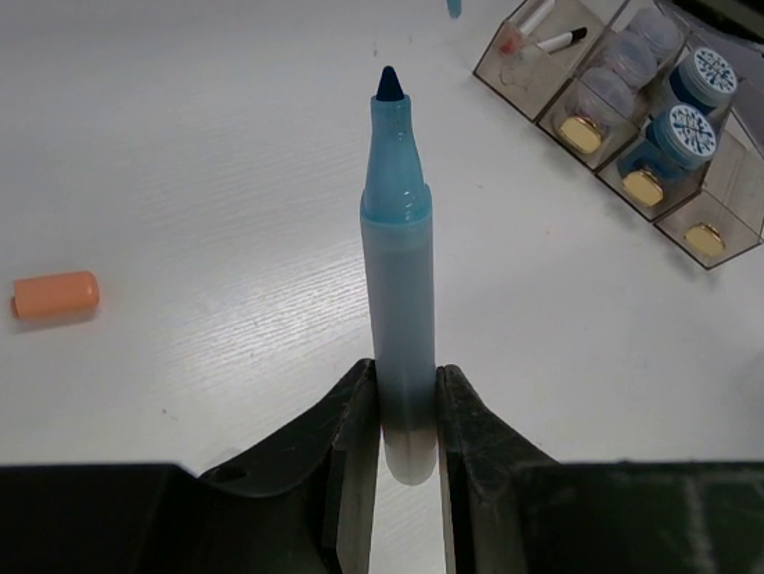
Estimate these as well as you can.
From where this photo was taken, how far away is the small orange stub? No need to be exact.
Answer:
As far as I can tell, the small orange stub is 31 centimetres from the camera.
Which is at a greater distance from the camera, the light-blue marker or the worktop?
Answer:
Checking the light-blue marker against the worktop, the farther from the camera turns out to be the worktop.
